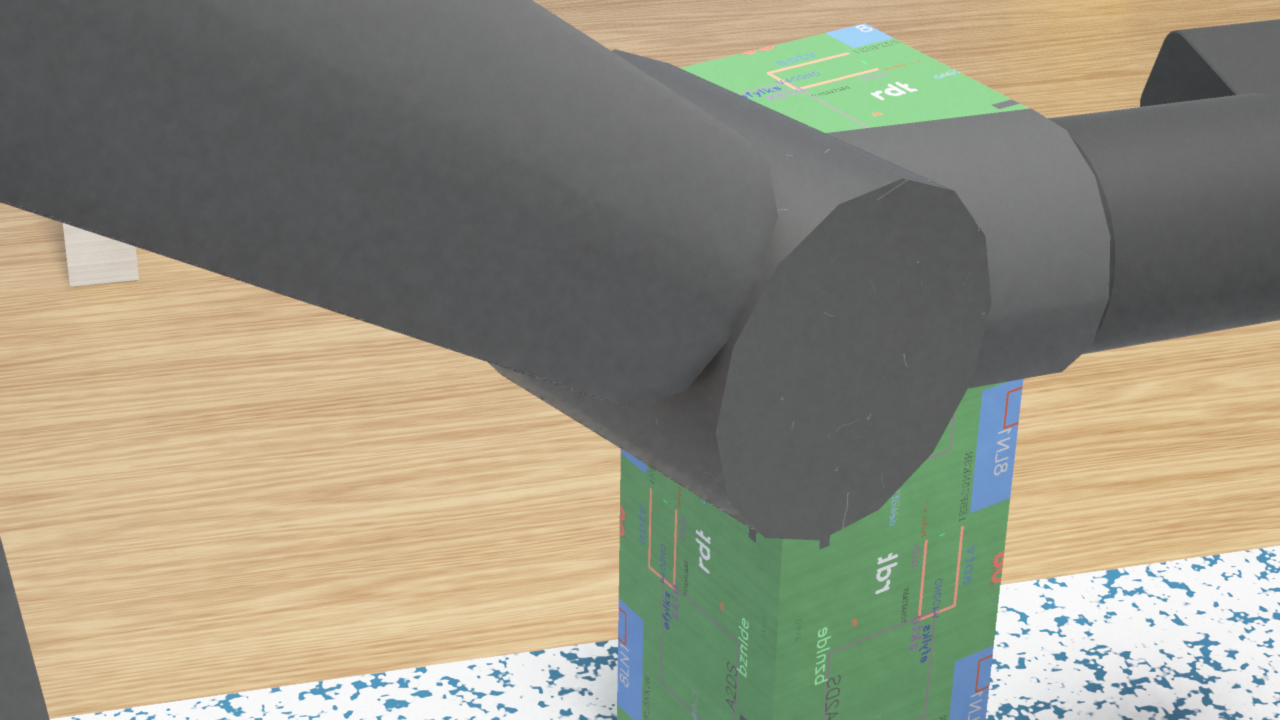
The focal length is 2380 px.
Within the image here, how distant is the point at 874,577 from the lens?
1.867ft

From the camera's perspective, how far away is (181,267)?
280.3cm

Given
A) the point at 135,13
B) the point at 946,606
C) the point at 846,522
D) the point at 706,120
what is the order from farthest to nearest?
1. the point at 946,606
2. the point at 846,522
3. the point at 706,120
4. the point at 135,13

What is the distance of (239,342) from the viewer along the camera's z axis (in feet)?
8.689

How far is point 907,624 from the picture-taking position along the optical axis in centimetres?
58.4

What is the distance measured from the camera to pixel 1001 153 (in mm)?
444

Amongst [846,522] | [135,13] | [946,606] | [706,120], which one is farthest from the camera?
[946,606]

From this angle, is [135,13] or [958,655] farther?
[958,655]

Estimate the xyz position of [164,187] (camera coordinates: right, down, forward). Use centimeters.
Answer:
(-5.3, -1.9, 26.5)

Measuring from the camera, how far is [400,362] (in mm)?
2615

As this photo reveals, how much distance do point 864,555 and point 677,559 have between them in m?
0.051

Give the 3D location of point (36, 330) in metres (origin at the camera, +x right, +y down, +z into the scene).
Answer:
(-0.675, -0.033, 2.665)

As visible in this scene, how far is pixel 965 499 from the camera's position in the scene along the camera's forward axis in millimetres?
576

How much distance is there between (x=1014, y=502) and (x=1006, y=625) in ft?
5.578

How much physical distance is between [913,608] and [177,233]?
1.098 ft

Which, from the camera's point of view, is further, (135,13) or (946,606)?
(946,606)

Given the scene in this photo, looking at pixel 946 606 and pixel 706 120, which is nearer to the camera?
pixel 706 120

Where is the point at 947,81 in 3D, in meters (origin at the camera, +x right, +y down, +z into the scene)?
(0.071, -0.065, 0.552)

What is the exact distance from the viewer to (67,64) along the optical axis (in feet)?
0.778

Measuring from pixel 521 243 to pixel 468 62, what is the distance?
0.033 metres

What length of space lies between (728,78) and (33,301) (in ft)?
7.501

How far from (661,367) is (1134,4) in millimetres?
3341

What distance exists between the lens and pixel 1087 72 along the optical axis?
3.364 meters
